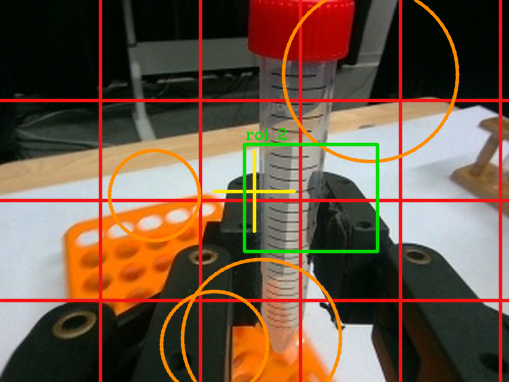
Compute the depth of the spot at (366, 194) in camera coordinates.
40.6 cm
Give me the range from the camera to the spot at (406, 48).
138.5 cm
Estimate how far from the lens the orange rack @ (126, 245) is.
25.6 cm
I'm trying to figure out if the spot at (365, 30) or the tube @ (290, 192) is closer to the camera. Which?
The tube @ (290, 192)
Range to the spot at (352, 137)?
51.4 cm
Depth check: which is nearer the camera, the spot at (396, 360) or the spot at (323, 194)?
The spot at (396, 360)
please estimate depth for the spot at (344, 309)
8.2 cm
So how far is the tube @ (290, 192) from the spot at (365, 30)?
287.1 cm
